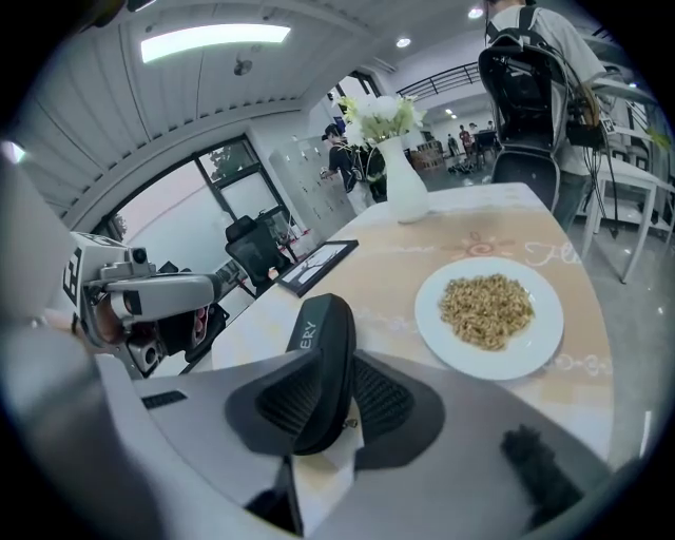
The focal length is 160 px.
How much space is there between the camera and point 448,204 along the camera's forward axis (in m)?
0.37

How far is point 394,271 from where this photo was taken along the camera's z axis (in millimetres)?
248

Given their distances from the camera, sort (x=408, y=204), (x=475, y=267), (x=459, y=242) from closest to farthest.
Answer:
1. (x=475, y=267)
2. (x=459, y=242)
3. (x=408, y=204)

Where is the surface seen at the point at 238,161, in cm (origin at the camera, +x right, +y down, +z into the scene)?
(-170.4, -183.6, 207.0)

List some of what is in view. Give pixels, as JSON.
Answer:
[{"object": "case", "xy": [317, 333]}]

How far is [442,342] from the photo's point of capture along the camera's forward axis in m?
0.12

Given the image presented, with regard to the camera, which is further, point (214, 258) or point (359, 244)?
point (214, 258)

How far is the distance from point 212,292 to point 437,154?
583.4 cm

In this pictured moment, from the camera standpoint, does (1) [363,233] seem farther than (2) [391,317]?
Yes

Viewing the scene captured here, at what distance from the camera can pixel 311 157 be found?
7.137 ft

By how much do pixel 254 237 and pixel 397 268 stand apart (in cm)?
168.5

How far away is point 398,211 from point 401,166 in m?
0.11

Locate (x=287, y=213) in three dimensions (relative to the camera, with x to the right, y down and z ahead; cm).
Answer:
(-98.3, -106.8, 272.7)

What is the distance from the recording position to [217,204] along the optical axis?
1989 mm

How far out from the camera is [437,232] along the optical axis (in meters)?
0.28

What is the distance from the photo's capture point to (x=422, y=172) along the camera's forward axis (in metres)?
3.94

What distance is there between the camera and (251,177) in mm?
2254

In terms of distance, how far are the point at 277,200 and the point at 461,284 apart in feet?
9.96
